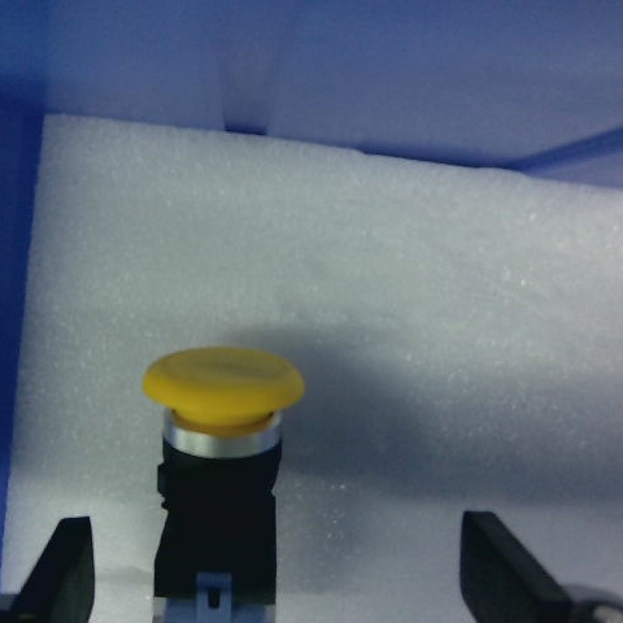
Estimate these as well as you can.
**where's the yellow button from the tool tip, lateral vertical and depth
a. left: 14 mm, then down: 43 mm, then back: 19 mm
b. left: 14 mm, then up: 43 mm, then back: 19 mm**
b

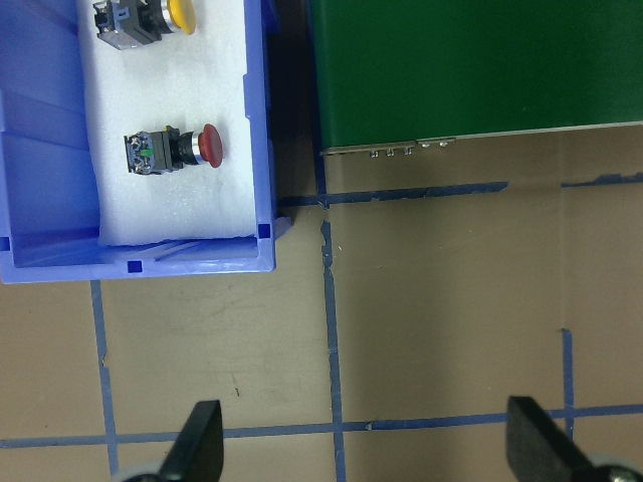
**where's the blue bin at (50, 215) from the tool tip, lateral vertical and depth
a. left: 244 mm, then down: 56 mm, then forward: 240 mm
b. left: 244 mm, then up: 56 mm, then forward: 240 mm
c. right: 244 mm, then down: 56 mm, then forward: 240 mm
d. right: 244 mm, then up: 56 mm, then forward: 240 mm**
b

